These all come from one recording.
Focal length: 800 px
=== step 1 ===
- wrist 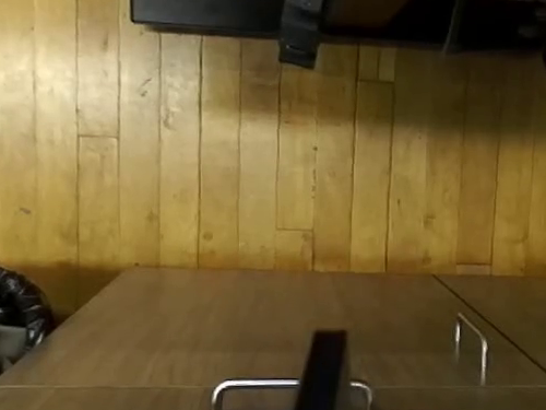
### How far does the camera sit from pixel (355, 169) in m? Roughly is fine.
1.3 m.

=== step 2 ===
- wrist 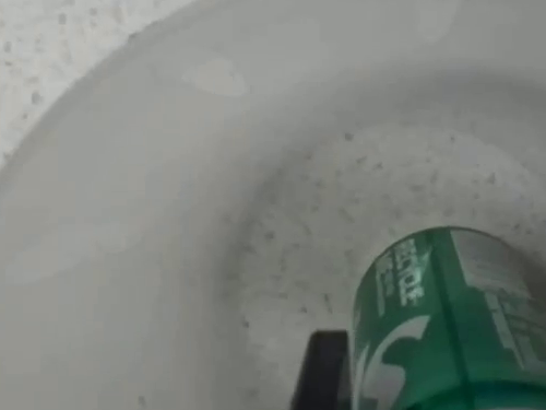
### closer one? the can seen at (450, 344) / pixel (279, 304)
The can seen at (450, 344).

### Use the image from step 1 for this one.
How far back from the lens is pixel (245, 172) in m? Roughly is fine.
1.3 m.

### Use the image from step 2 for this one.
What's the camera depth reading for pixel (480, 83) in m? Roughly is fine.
0.2 m.

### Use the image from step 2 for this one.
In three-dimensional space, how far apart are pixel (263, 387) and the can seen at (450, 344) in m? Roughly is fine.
0.1 m.

